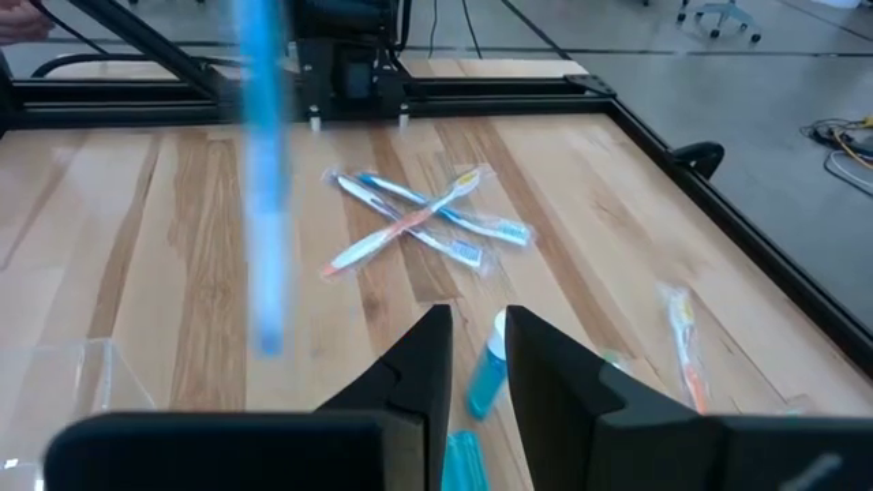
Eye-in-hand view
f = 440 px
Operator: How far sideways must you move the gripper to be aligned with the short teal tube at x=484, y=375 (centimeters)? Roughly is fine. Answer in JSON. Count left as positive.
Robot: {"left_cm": -2}
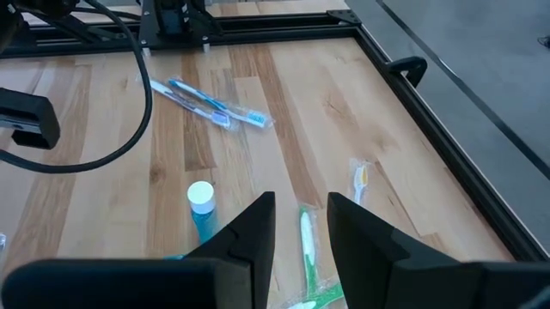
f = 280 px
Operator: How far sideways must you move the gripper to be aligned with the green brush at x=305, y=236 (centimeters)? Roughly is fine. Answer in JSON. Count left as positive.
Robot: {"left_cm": -2}
